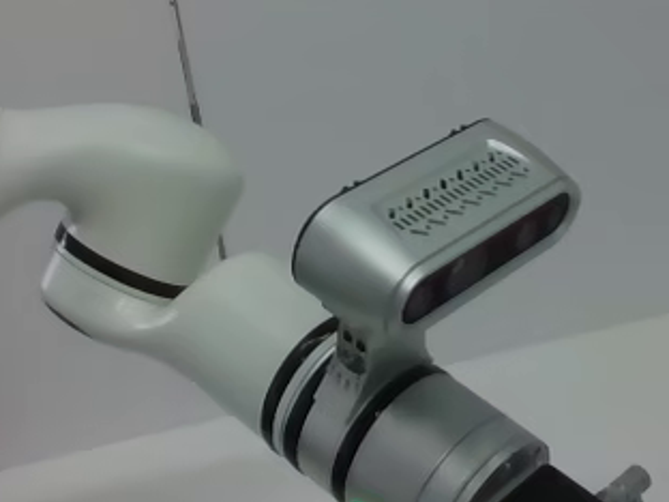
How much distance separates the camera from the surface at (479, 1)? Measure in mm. Maybe 818 mm.
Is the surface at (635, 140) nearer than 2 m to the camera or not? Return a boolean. true
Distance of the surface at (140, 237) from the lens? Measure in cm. Approximately 50.4 cm.
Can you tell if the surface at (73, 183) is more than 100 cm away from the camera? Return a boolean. false
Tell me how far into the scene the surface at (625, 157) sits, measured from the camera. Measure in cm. Somewhere near 86.9 cm.
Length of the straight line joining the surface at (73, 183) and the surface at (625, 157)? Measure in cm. 47.5 cm or so.
